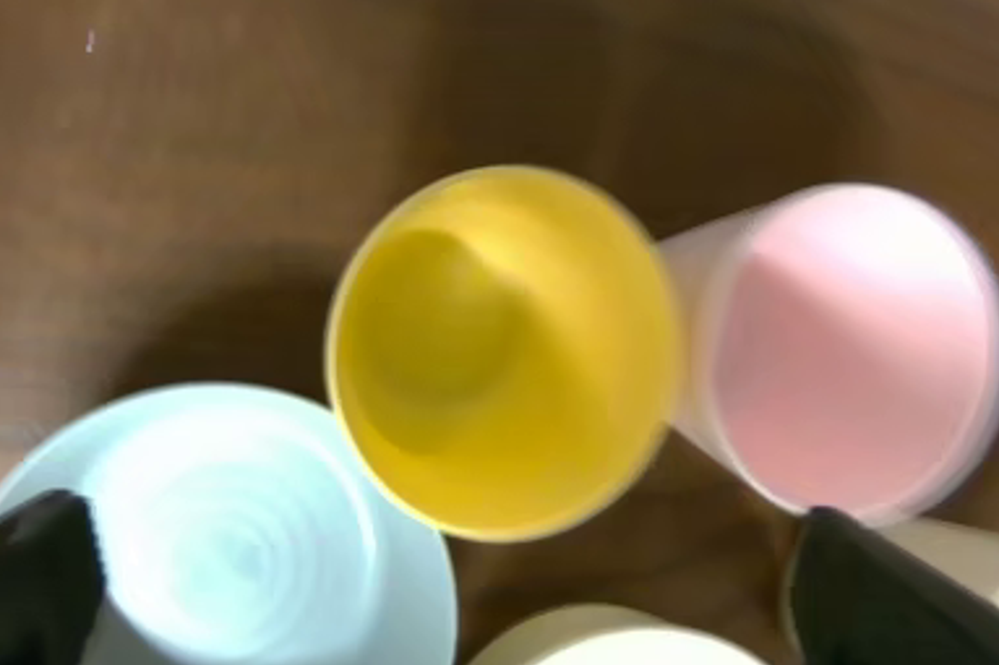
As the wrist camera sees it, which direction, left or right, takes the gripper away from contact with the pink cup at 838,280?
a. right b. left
b
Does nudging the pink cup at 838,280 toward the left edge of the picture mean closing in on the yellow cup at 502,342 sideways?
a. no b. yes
b
